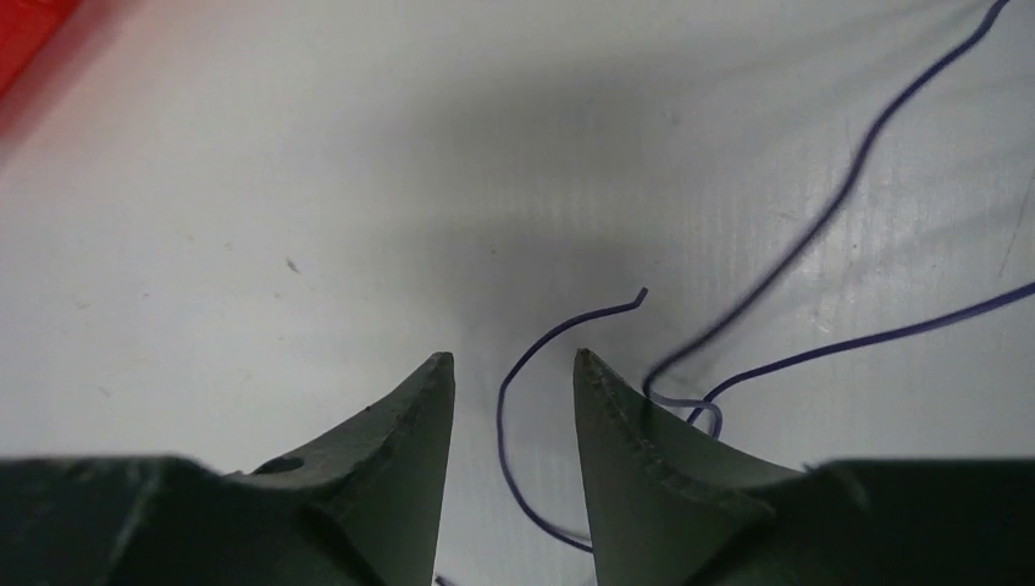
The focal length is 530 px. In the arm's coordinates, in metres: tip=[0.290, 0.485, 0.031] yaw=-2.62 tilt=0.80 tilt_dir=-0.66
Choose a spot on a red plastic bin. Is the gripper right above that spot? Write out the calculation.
Red plastic bin: at (31, 29)
Going straight down, the gripper lands at: (527, 351)
Offset right in the image: about -0.162 m
Offset up in the image: about 0.103 m
Image right, in the arm's axes = (cos(yaw), sin(yaw)) = (cos(-2.62), sin(-2.62)) = (-0.867, -0.498)
Image up, in the arm's axes = (-sin(yaw), cos(yaw)) = (0.498, -0.867)
Move = offset right * image right + offset up * image up = -0.162 * (-0.867, -0.498) + 0.103 * (0.498, -0.867) = (0.192, -0.009) m
Goal = tip + move = (0.290, 0.485) + (0.192, -0.009) = (0.482, 0.476) m
Length of the move = sqrt(0.192^2 + (-0.009)^2) = 0.192 m
Lined up (within 0.02 m)? 0.192 >= 0.02, so no
